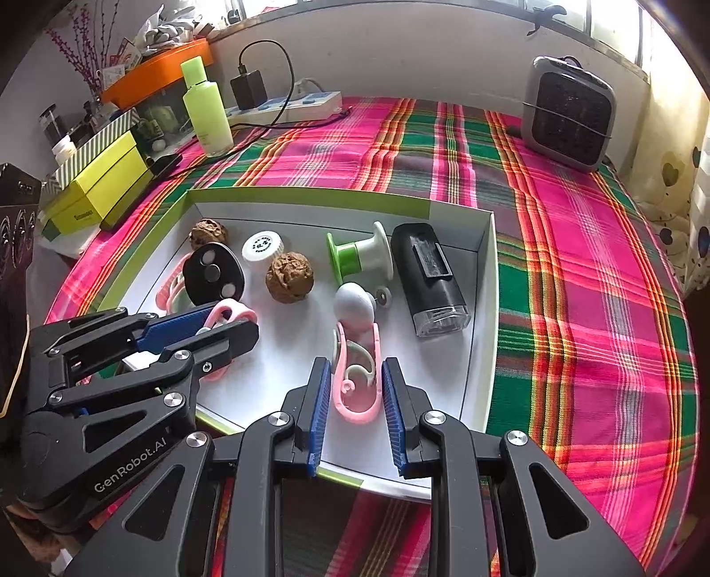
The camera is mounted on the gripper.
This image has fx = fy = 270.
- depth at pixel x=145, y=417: 6.1cm.
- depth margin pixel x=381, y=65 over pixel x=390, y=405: 28.6cm.
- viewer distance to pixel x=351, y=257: 14.1cm.
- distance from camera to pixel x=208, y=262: 15.3cm.
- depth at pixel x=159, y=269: 18.6cm.
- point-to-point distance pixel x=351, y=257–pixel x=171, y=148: 54.2cm.
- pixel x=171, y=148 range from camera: 40.8cm.
